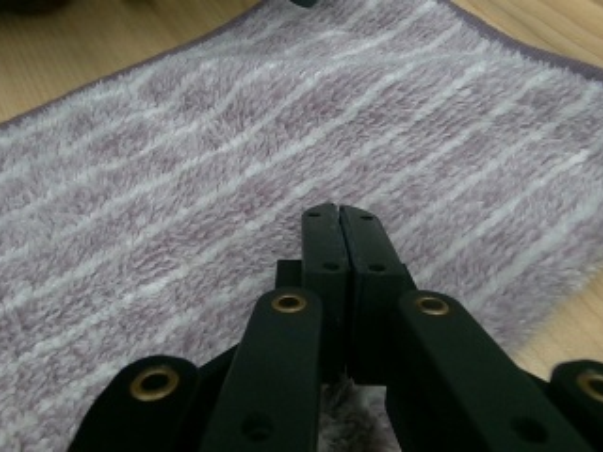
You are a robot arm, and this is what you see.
Estimate the distance that separates point [598, 332] and the towel at pixel [187, 189]. 124 millimeters
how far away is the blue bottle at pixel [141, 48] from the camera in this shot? not in this picture
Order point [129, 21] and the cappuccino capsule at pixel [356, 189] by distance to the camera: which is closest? not in view
